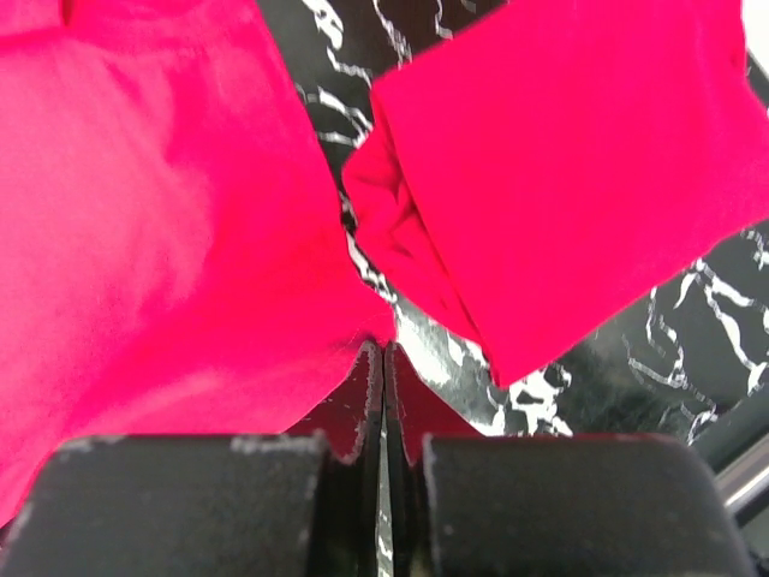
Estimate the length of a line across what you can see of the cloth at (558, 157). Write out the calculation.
Actual size ≈ 25.6 cm
Edge pixels: (384, 274), (741, 36)
Apparent size = √((741 - 384)² + (274 - 36)²) = 429 px
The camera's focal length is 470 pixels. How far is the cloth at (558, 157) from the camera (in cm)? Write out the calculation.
Distance = focal length · actual size / apparent size = 470 · 25.6 / 429 = 28.0 cm
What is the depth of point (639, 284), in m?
0.267
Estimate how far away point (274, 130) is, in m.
0.278
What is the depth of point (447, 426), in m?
0.083
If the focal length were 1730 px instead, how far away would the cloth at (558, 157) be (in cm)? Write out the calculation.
Distance = focal length · actual size / apparent size = 1730 · 25.6 / 429 = 103.2 cm
